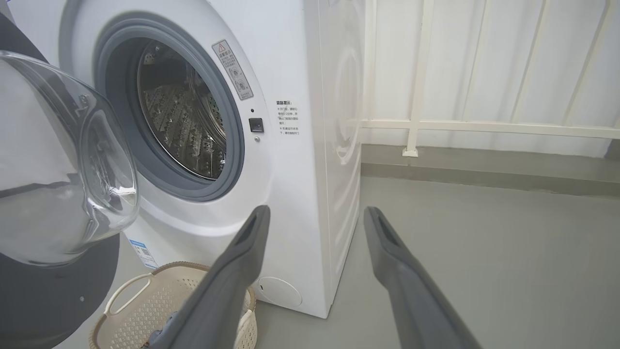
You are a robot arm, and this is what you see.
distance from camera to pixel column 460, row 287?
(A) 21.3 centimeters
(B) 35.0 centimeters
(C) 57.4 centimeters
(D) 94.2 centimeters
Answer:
C
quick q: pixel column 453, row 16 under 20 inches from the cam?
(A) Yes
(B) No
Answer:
B
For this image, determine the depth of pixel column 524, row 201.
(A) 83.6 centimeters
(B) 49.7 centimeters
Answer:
A
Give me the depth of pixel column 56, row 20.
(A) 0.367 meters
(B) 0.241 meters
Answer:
A
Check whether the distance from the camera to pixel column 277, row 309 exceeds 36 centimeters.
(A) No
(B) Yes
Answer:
B
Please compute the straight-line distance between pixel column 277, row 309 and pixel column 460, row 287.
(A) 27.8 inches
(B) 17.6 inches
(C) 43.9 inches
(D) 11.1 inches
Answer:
B
